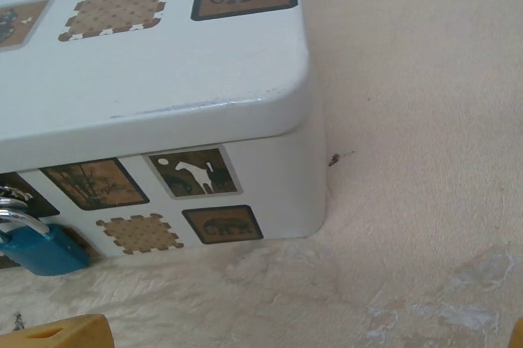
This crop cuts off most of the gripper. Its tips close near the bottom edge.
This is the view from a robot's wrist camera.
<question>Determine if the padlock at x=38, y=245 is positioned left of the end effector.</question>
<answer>Yes.</answer>
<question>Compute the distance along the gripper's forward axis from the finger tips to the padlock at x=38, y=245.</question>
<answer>0.059 meters.</answer>
